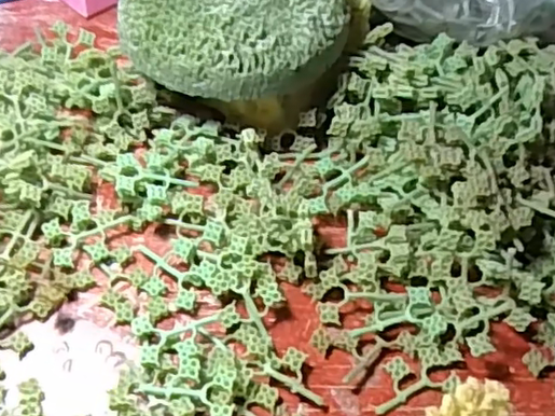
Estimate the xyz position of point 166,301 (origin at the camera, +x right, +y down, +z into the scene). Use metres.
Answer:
(-0.045, 0.037, 0.269)

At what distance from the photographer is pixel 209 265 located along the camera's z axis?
27.1cm

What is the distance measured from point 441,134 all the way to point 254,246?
0.095 metres

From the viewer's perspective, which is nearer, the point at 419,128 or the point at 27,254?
the point at 27,254

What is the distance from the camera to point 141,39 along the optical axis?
0.933ft

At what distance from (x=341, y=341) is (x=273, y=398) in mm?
35

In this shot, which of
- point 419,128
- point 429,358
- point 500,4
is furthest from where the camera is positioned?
point 500,4

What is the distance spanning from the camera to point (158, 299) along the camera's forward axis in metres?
0.269

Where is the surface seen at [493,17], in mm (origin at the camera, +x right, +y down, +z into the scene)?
(106, -94, 335)

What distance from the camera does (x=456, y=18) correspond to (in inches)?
13.22

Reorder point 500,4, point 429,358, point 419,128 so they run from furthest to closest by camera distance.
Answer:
point 500,4 → point 419,128 → point 429,358

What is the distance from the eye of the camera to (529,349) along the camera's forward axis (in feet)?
0.886

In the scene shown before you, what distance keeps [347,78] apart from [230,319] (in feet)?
0.414

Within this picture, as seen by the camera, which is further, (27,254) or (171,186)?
(171,186)

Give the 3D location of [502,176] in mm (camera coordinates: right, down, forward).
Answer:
(92, -13, 284)

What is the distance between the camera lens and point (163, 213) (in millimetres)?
282

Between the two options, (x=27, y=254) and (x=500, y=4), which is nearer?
(x=27, y=254)

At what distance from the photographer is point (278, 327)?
0.268 meters

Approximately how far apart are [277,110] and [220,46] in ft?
0.155

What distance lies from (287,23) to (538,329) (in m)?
0.161

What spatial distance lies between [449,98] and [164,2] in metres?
0.136

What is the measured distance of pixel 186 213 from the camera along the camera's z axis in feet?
0.934

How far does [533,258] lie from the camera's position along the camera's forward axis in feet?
0.954
